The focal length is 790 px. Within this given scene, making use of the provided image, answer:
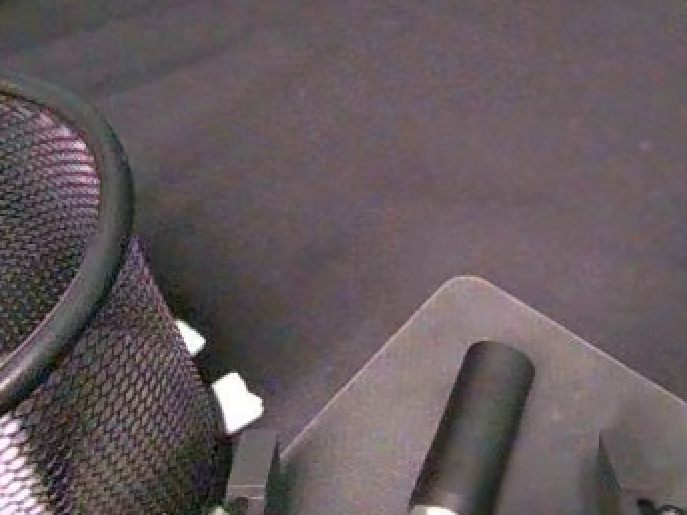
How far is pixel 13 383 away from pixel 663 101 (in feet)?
0.805

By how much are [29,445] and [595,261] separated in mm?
169

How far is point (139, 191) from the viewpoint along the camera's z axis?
0.270 m

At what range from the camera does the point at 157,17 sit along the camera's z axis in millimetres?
332

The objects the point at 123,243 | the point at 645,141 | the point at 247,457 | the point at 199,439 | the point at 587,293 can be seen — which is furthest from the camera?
the point at 645,141

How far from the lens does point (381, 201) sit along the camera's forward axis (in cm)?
26.0

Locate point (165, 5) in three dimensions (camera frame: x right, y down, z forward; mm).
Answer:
(-76, -108, 336)

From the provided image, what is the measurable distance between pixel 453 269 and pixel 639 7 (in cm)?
16.1

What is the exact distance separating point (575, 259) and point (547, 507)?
0.079 meters

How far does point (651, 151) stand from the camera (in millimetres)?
266

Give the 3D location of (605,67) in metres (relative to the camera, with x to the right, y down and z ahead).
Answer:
(0.102, -0.074, 0.295)

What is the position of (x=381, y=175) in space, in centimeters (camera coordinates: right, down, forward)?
(1.3, -2.8, 26.7)

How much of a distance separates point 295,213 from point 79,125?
117 millimetres

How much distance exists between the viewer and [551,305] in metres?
0.230

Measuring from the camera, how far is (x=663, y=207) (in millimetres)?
249

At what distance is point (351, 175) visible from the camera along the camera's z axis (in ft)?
0.879

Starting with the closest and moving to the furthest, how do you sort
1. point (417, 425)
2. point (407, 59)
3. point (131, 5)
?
point (417, 425), point (407, 59), point (131, 5)

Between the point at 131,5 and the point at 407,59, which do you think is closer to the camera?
the point at 407,59

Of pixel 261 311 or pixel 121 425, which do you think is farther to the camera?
pixel 261 311

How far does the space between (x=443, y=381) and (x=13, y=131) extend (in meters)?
0.124

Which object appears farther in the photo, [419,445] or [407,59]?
[407,59]

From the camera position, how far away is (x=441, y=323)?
0.228 meters

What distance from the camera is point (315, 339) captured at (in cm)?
23.0
